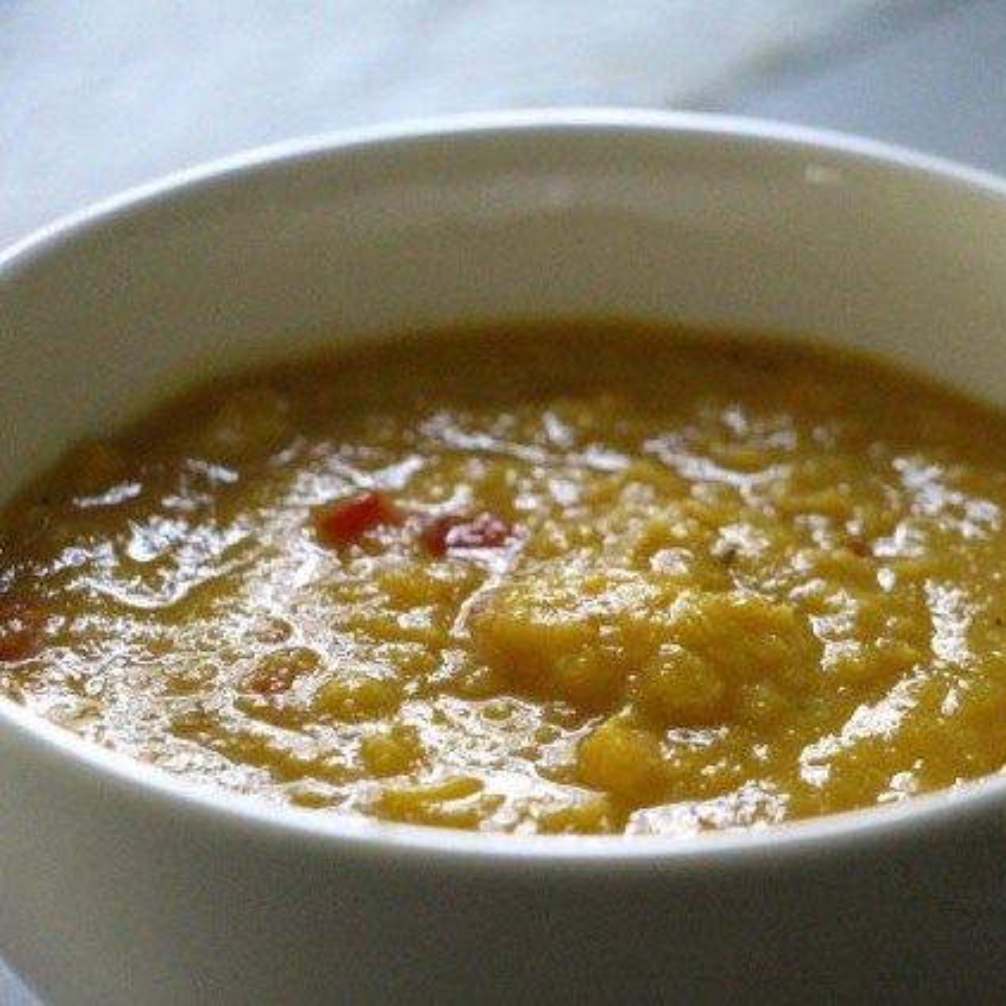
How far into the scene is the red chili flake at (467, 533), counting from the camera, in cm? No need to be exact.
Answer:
34 cm
